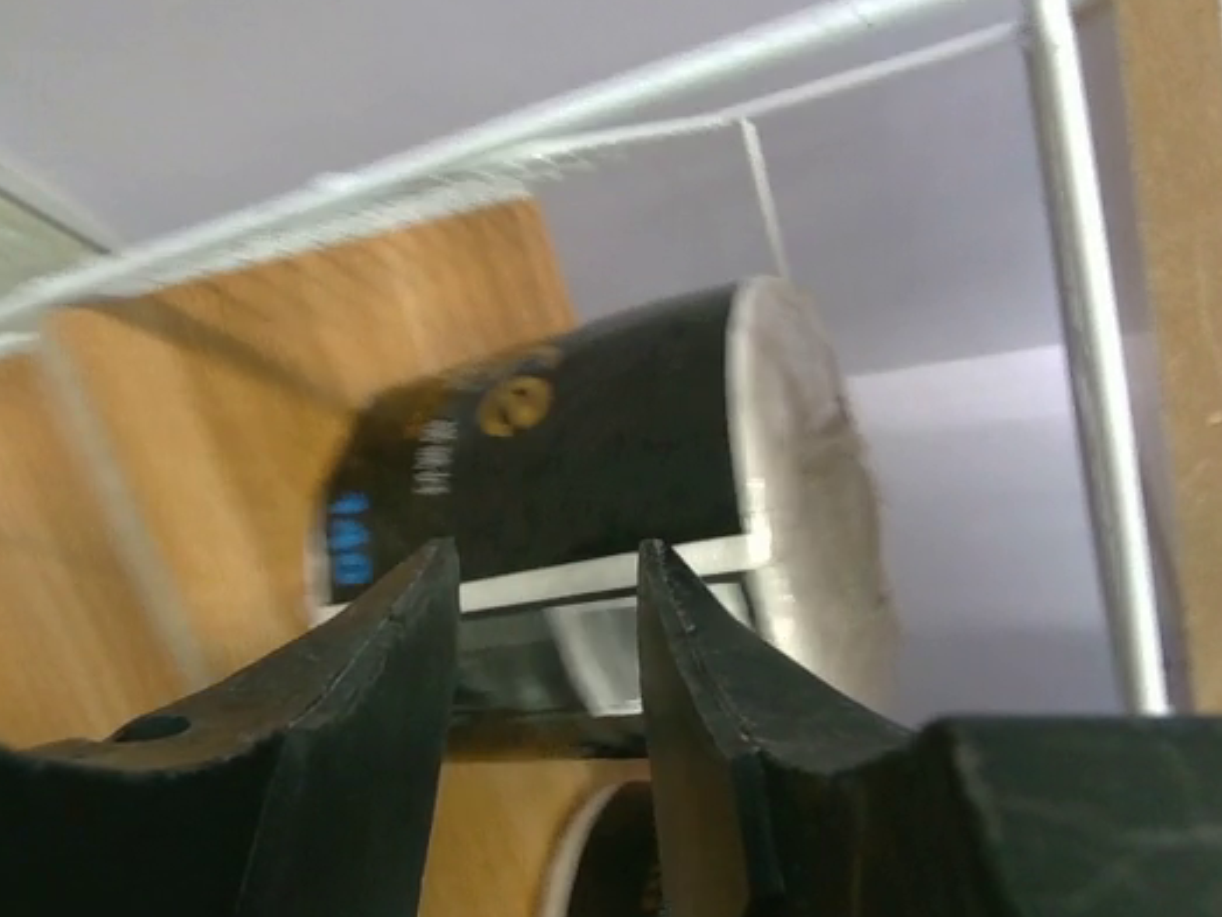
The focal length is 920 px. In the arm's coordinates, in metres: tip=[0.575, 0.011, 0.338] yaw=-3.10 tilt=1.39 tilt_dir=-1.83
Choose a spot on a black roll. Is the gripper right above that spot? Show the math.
Black roll: pixel (560, 453)
Where the gripper would land: (544, 561)
Offset right in the picture ≈ 0.016 m
Offset up in the picture ≈ 0.024 m
Picture right, in the arm's axes = (cos(yaw), sin(yaw)) = (cos(-3.10), sin(-3.10)) = (-0.999, -0.042)
Picture up, in the arm's axes = (-sin(yaw), cos(yaw)) = (0.042, -0.999)
Move = offset right × picture right + offset up × picture up = 0.016 × (-0.999, -0.042) + 0.024 × (0.042, -0.999) = (-0.015, -0.025) m
Target = tip + move = (0.575, 0.011) + (-0.015, -0.025) = (0.560, -0.014) m
Distance to move = √((-0.015)² + (-0.025)²) = 0.029 m
Lined up (within 0.02 m)? 0.029 ≥ 0.02, so no
